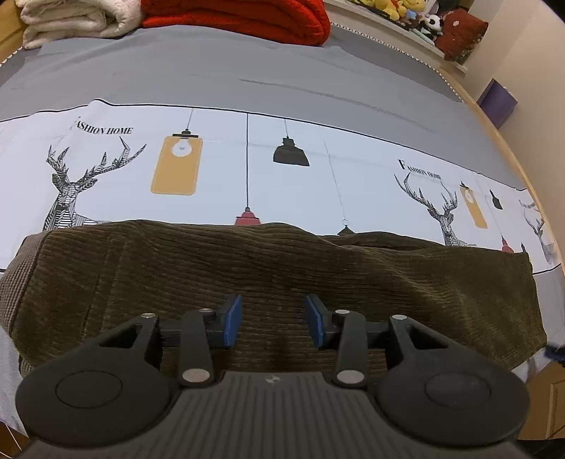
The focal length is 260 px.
Locate the red blanket and estimate the distance from the camera (m). Write none for anything that's not in the picture.
[239, 18], 0.577 m
The spot at [69, 222] is how far from the camera?
I'd estimate 0.256 m.
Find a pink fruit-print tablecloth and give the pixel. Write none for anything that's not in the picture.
none
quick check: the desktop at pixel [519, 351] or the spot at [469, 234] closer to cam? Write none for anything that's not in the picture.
none
The spot at [366, 32] is how far from the camera?
Looks like 1.001 m.
